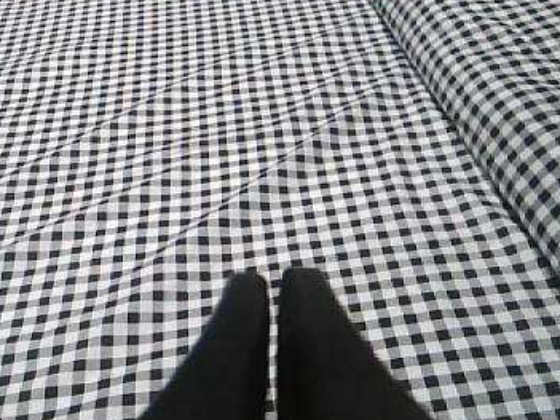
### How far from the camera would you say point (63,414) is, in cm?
60.9 cm

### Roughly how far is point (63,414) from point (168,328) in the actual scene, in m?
0.104 m

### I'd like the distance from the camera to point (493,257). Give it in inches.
27.0 in

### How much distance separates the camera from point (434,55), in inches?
34.0 in

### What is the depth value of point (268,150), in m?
0.836 m

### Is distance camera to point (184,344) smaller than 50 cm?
nope

